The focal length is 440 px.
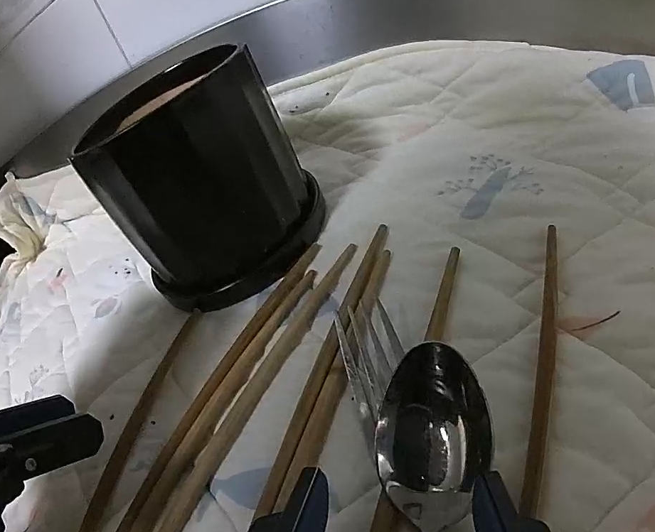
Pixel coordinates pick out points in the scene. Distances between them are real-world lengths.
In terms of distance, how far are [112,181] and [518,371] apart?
7.37 inches

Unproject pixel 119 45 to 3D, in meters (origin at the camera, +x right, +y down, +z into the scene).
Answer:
(-0.188, -0.204, 0.322)

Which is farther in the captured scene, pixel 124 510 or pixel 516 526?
pixel 124 510

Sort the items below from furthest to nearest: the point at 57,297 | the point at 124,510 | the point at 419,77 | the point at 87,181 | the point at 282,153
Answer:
the point at 57,297 → the point at 419,77 → the point at 282,153 → the point at 87,181 → the point at 124,510

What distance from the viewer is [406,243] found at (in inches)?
8.34

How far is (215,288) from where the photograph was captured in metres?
0.223

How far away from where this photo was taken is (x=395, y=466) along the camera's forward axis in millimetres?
112

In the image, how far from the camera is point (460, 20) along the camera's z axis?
0.263m

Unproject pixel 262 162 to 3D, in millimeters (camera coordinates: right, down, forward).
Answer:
(-32, -51, 206)

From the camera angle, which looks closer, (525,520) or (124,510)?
(525,520)

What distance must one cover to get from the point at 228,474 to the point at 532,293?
0.478ft

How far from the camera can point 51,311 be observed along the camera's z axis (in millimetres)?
317

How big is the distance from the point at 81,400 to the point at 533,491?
24.4 centimetres

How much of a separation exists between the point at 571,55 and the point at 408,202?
16.5 cm

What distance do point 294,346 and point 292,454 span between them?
52 mm

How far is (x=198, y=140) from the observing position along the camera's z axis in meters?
0.177

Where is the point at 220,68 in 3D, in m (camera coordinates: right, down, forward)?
(-0.048, -0.087, 0.173)

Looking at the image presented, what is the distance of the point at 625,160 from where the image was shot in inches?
7.97

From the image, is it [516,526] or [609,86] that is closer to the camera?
[516,526]

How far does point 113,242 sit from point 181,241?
177 mm

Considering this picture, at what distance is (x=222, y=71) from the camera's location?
17.4 cm

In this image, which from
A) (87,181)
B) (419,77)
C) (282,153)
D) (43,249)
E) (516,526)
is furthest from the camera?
(43,249)

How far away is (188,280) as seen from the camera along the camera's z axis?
224 millimetres
